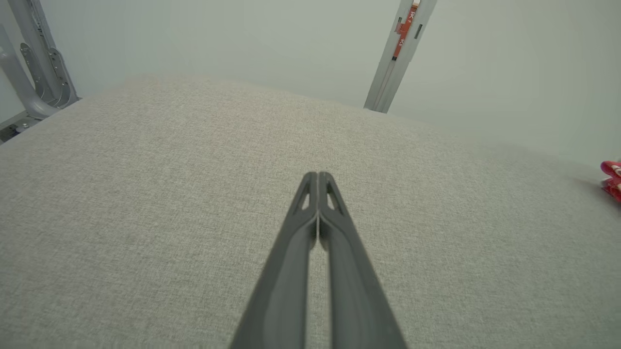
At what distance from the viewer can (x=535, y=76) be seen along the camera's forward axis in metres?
0.649

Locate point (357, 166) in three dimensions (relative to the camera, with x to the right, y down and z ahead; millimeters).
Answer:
(57, 1, 282)

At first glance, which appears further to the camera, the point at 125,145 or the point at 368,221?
the point at 125,145

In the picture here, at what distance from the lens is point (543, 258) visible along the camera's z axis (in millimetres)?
230

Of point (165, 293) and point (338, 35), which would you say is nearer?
point (165, 293)

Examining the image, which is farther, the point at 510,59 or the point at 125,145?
the point at 510,59

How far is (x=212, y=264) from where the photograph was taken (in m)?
0.171

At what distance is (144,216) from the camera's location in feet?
0.615

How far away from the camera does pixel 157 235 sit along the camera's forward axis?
178 mm

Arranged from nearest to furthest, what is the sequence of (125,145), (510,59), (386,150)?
1. (125,145)
2. (386,150)
3. (510,59)

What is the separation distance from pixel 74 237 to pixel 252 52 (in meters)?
0.647

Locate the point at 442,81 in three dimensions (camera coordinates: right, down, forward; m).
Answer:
(0.389, -0.248, 0.683)

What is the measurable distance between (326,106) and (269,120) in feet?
0.412

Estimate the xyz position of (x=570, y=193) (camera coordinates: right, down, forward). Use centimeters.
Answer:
(40.8, 4.3, 34.9)

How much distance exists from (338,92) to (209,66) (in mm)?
407

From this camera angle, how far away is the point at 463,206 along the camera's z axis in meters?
0.263

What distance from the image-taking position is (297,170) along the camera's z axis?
10.14 inches

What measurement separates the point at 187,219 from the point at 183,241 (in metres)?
0.020

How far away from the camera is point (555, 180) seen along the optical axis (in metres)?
0.369

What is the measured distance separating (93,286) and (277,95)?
0.344 m

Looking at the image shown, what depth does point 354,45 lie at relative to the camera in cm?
65.6

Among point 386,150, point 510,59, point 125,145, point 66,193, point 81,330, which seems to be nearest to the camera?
point 81,330

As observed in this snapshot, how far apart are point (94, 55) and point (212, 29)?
0.412 metres
